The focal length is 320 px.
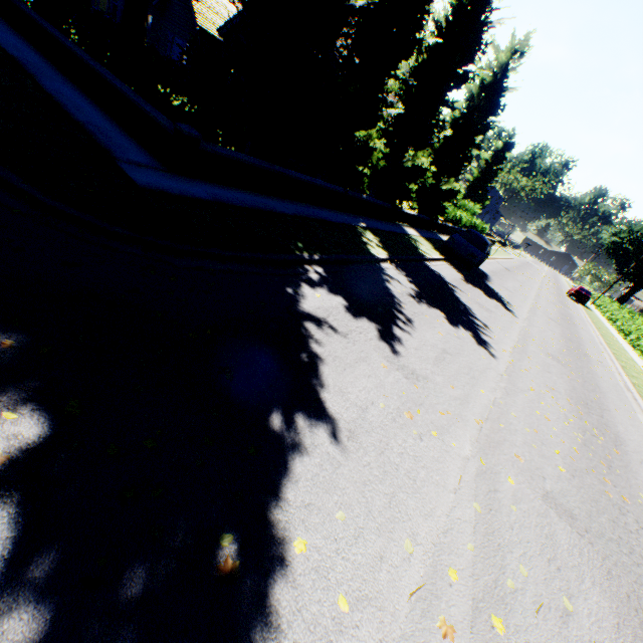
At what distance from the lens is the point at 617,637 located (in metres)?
3.05

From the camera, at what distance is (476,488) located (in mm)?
3738

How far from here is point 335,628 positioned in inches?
80.7

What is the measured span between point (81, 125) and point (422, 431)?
8653mm

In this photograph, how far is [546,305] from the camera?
2059 centimetres

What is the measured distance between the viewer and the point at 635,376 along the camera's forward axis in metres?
14.9

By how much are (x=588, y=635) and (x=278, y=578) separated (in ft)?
9.95

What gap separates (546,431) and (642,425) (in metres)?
6.34

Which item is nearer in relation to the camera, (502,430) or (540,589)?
(540,589)

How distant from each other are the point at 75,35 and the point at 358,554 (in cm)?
1443

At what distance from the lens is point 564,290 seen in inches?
1694

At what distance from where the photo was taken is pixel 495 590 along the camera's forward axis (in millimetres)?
2811

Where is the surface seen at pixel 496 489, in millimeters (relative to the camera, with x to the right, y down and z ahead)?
(2128, 2043, 3902)

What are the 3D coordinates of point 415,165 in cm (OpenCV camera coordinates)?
(452, -751, 1546)

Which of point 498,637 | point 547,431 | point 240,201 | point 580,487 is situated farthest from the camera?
point 240,201

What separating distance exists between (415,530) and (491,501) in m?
1.37

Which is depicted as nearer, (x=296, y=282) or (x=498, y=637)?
(x=498, y=637)

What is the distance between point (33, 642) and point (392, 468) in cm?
279

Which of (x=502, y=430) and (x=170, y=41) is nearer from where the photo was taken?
(x=502, y=430)

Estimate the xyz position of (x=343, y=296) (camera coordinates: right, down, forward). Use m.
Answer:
(0.43, -0.49, 6.34)

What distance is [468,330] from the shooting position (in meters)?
8.53

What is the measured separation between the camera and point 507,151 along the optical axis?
55594mm

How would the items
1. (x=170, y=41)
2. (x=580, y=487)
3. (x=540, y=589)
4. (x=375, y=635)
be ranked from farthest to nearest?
1. (x=170, y=41)
2. (x=580, y=487)
3. (x=540, y=589)
4. (x=375, y=635)
